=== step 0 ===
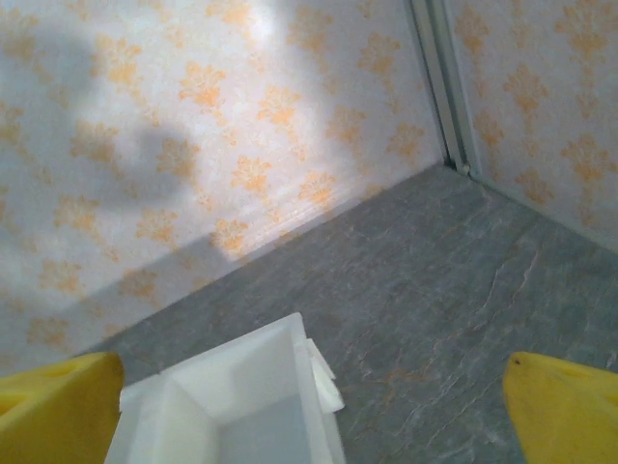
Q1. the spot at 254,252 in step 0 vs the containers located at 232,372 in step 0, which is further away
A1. the spot at 254,252 in step 0

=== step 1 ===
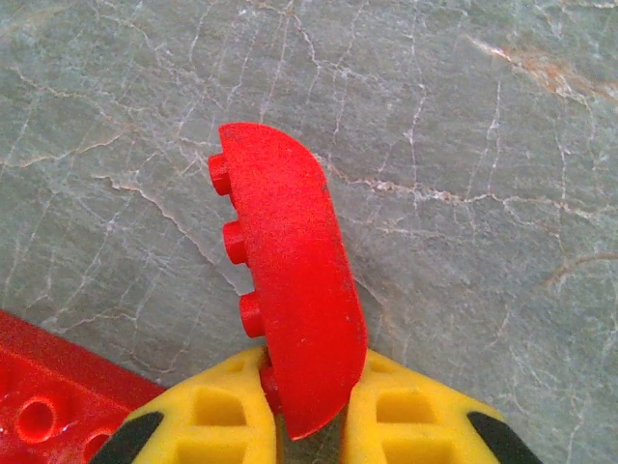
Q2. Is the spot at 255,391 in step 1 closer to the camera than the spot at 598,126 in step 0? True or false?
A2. true

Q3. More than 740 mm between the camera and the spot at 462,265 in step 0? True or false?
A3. false

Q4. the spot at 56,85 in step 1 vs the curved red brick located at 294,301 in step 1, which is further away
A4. the spot at 56,85 in step 1

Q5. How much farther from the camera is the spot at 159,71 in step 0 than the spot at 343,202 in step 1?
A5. 317 mm

